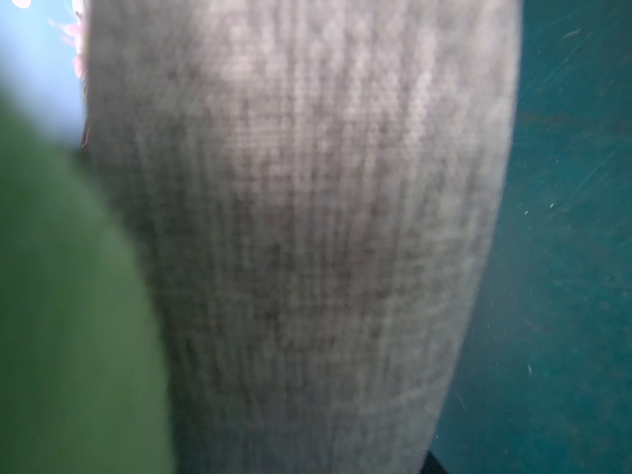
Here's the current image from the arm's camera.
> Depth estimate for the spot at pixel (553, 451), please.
About 166 mm.
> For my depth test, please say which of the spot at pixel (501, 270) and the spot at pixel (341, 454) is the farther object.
I think the spot at pixel (501, 270).
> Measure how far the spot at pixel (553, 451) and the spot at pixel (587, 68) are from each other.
About 212 mm, straight-line.
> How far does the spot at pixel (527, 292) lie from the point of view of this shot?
That's 186 mm.
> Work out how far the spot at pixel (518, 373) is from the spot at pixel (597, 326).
~49 mm
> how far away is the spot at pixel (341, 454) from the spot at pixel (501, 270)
Best guess: 180 mm.
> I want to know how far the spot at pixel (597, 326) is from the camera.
I'd estimate 160 mm.
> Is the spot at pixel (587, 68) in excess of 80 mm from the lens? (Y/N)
Y
